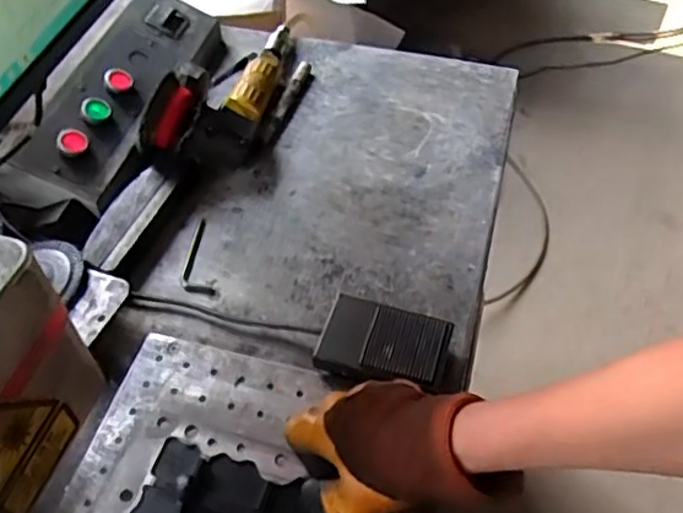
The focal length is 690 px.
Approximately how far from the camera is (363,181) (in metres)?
0.710

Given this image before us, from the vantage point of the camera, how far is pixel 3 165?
2.093 ft

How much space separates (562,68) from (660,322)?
2.934 ft

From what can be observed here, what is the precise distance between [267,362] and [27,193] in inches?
12.02

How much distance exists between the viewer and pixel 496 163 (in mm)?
726

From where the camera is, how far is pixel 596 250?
1600 millimetres

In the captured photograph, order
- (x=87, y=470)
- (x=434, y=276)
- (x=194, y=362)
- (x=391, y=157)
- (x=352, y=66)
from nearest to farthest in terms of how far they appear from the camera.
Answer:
1. (x=87, y=470)
2. (x=194, y=362)
3. (x=434, y=276)
4. (x=391, y=157)
5. (x=352, y=66)

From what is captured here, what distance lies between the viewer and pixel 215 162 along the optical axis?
0.708m

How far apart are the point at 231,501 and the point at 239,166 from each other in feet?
1.166

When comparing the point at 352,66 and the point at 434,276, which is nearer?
the point at 434,276

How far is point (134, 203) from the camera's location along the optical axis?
65.9 centimetres

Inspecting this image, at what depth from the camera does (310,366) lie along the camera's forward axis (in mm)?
575

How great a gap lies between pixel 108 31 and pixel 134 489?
51.0cm

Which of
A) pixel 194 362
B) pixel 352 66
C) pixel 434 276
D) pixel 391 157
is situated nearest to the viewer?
pixel 194 362

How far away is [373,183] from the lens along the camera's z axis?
2.320 feet

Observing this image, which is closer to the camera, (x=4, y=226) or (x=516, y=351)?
(x=4, y=226)

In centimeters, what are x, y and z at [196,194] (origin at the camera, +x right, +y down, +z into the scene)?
(-14.5, -6.2, 68.6)

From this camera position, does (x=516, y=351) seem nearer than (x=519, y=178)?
Yes

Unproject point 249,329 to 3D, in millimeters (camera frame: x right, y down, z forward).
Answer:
(-80, 63, 599)

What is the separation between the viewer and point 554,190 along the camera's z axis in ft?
5.637

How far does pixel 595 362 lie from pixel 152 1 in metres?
1.118

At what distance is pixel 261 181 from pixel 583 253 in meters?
1.089

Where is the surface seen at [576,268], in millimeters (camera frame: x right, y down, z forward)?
(531, 26, 1571)
